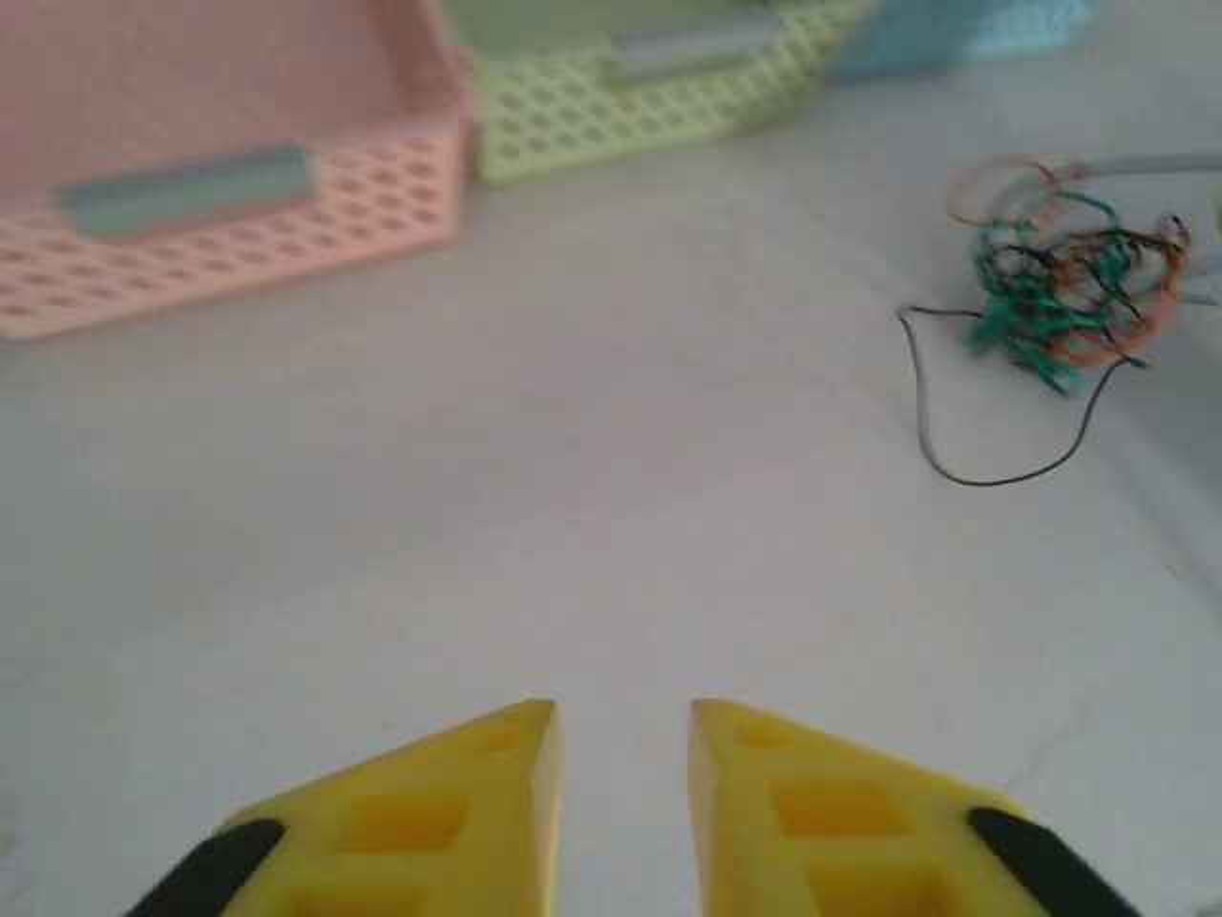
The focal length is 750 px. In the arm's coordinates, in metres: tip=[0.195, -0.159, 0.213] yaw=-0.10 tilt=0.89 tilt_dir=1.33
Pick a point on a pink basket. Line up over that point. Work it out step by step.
Pink basket: at (134, 195)
Spot straight below the gripper: (531, 778)
Offset right in the picture ~ -0.142 m
Offset up in the picture ~ 0.176 m
Picture right, in the arm's axes = (cos(yaw), sin(yaw)) = (cos(-0.10), sin(-0.10)) = (0.995, -0.100)
Picture up, in the arm's axes = (-sin(yaw), cos(yaw)) = (0.100, 0.995)
Move = offset right * picture right + offset up * picture up = -0.142 * (0.995, -0.100) + 0.176 * (0.100, 0.995) = (-0.124, 0.189) m
Target = tip + move = (0.195, -0.159) + (-0.124, 0.189) = (0.071, 0.030) m
Length of the move = sqrt((-0.124)**2 + 0.189**2) = 0.226 m
Already lined up (within 0.02 m)? 0.226 >= 0.02, so no
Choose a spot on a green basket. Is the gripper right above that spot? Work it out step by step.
Green basket: at (583, 81)
Spot straight below the gripper: (531, 778)
Offset right in the picture ~ 0.008 m
Offset up in the picture ~ 0.275 m
Picture right, in the arm's axes = (cos(yaw), sin(yaw)) = (cos(-0.10), sin(-0.10)) = (0.995, -0.100)
Picture up, in the arm's axes = (-sin(yaw), cos(yaw)) = (0.100, 0.995)
Move = offset right * picture right + offset up * picture up = 0.008 * (0.995, -0.100) + 0.275 * (0.100, 0.995) = (0.035, 0.273) m
Target = tip + move = (0.195, -0.159) + (0.035, 0.273) = (0.230, 0.114) m
Length of the move = sqrt(0.035**2 + 0.273**2) = 0.275 m
Lined up (within 0.02 m)? 0.275 >= 0.02, so no
